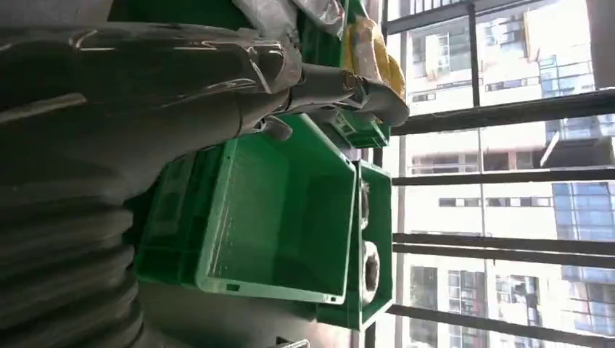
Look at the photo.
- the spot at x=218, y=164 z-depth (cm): 36
